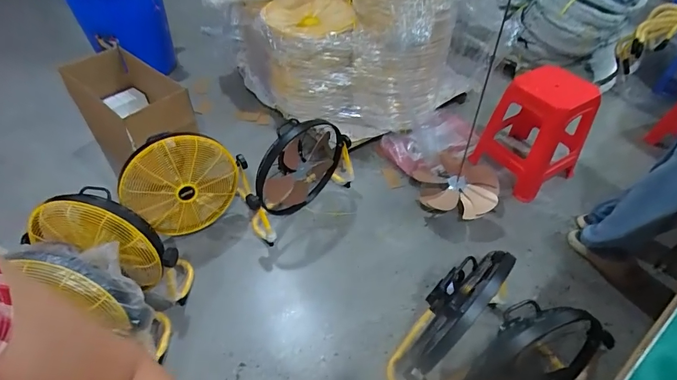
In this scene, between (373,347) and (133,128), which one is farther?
(133,128)

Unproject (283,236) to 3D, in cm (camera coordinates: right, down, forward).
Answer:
(-23.9, 20.4, 169.0)

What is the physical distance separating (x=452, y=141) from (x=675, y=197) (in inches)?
37.39

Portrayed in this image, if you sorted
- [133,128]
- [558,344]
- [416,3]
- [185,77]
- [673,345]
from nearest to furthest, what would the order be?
[673,345], [558,344], [416,3], [133,128], [185,77]

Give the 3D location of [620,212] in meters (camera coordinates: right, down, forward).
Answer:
(0.953, 0.075, 1.309)

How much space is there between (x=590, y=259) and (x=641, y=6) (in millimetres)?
1370

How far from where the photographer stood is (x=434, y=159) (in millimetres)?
1802

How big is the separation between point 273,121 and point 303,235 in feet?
2.55

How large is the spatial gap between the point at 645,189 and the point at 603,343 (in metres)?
0.48

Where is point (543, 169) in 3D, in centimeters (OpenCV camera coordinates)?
(86.9, -8.8, 164.7)

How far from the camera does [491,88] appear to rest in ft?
5.90

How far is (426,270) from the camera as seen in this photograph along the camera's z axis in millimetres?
1473

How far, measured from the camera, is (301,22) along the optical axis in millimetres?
1816

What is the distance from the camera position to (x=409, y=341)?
131.3cm

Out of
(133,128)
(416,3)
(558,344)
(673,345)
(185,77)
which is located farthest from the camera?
(185,77)

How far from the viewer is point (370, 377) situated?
49.55 inches

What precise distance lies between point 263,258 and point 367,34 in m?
0.97

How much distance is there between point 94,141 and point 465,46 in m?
1.88

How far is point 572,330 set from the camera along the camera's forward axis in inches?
42.20

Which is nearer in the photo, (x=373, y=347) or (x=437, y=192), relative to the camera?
(x=373, y=347)

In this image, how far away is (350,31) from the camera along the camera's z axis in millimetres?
1514

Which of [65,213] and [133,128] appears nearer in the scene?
[65,213]

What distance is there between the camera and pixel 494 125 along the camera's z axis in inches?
67.17
